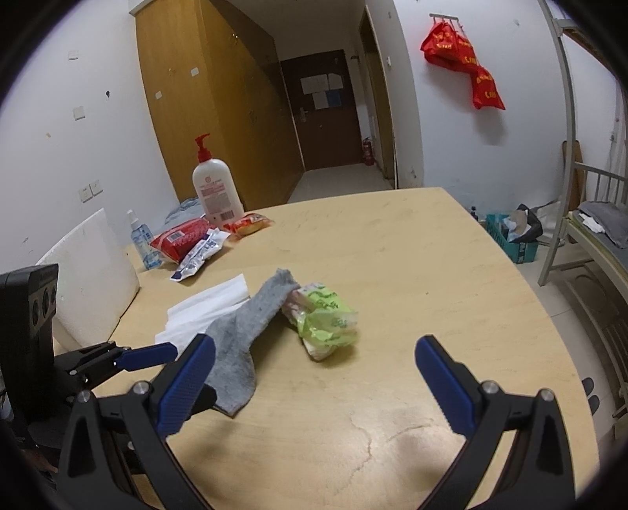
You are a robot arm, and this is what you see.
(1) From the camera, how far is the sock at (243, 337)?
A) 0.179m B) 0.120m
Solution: A)
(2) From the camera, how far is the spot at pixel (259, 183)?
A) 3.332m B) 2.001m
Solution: B)
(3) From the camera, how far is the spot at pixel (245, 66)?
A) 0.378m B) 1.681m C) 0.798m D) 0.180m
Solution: B)
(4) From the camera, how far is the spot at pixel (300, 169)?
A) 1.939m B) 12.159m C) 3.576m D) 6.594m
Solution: C)
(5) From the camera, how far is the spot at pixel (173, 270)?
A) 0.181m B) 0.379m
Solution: B)
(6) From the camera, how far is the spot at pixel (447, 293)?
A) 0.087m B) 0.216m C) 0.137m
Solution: B)
